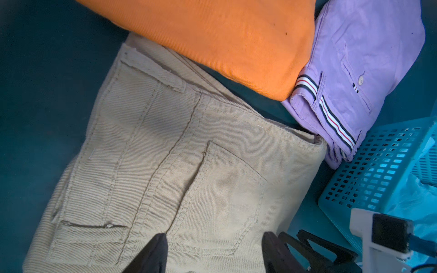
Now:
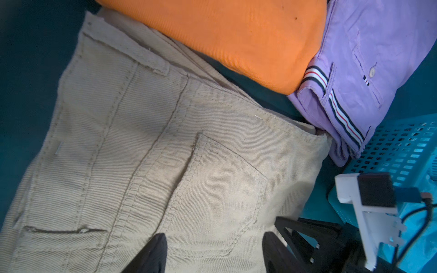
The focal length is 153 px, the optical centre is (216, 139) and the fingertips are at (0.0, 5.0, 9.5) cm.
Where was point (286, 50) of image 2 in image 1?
[278, 61]
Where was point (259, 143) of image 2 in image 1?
[261, 150]
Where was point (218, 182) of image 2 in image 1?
[224, 184]
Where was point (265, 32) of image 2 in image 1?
[258, 45]
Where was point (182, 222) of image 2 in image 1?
[192, 221]
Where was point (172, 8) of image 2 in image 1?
[176, 26]
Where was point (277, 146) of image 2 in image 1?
[277, 153]
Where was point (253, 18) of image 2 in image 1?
[248, 33]
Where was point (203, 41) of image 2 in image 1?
[203, 54]
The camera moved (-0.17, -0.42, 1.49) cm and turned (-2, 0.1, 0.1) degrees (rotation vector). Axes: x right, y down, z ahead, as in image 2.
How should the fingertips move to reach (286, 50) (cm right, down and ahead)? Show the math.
Match in image 1: (278, 61)
Lens distortion: small
Without the rotation = (278, 61) rotated by (2, -0.1, -0.1) degrees = (279, 54)
Disparity in x = 279 - 286 = -7 px, too small to triangulate
Depth ≈ 16.5 cm
Right of the camera ≈ 7.6 cm
Down from the camera ≈ -9.1 cm
From the fingertips = (right, down, depth) - fingertips = (7.6, -9.1, 16.5) - (0.0, 5.0, 9.5) = (7.6, -14.1, 7.0) cm
If I closed now, would that point be between the fingertips? no
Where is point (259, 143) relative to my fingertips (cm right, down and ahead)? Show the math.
Match in image 1: (261, 150)
Lens distortion: small
Without the rotation = (261, 150) rotated by (2, -0.1, -0.1) degrees = (261, 145)
Disparity in x = 261 - 259 = 2 px, too small to triangulate
Depth ≈ 18.1 cm
Right of the camera = (x - centre x) · depth / focal length = (259 - 216) · 18.1 / 153 = 5.1 cm
Down from the camera = (y - centre y) · depth / focal length = (143 - 139) · 18.1 / 153 = 0.5 cm
From the fingertips = (right, down, depth) - fingertips = (5.1, 0.5, 18.1) - (0.0, 5.0, 9.5) = (5.1, -4.5, 8.6) cm
If I closed now, would that point be between the fingertips? no
